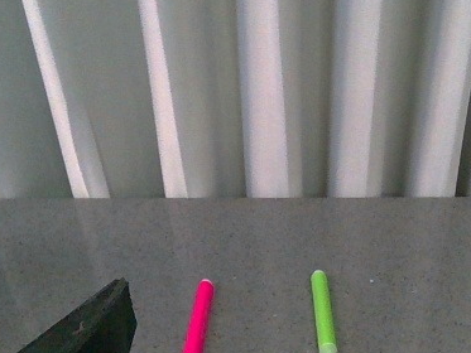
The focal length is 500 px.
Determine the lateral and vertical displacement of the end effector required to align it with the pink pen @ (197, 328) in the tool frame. To line the gripper up with the pink pen @ (197, 328) in its own frame, it should move 9.1 centimetres to the left and 26.5 centimetres down.
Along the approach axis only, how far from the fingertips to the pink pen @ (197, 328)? Roughly 24.6 centimetres ahead of the tips.
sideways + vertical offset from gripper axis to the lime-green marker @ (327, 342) Shift 2.4 centimetres to the right and 26.5 centimetres down.
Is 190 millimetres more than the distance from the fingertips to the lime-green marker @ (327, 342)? nope
